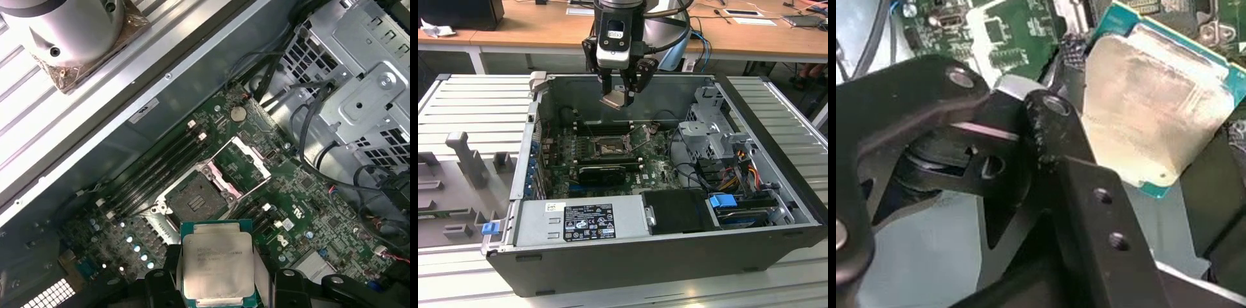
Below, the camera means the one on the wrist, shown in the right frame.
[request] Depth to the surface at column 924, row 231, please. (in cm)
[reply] around 33.3 centimeters
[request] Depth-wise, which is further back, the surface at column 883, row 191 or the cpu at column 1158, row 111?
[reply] the cpu at column 1158, row 111
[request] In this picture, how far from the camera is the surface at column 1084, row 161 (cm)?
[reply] around 9.5 centimeters
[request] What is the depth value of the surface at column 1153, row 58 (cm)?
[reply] around 13.3 centimeters
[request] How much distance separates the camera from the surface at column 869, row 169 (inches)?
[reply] around 3.3 inches
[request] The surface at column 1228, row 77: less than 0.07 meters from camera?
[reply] no
